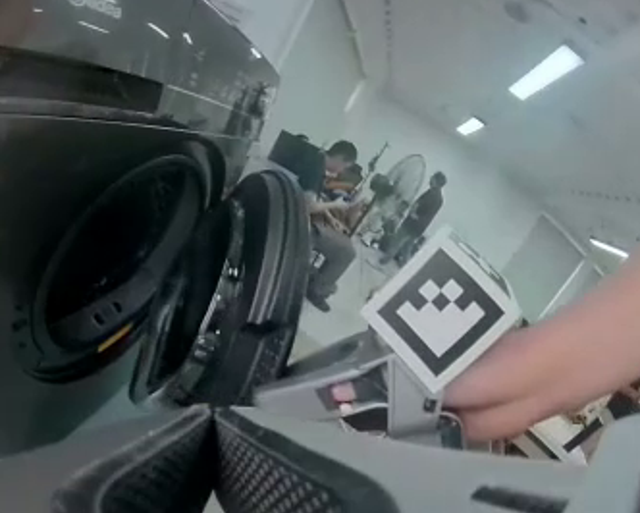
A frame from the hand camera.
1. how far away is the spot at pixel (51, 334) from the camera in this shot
around 0.9 feet
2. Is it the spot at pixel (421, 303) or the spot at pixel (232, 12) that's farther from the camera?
the spot at pixel (232, 12)
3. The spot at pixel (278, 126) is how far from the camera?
around 10.1 feet
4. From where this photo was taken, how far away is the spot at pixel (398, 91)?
around 18.4 feet
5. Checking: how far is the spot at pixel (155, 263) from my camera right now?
around 1.9 feet
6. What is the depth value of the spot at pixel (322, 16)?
around 8.3 feet
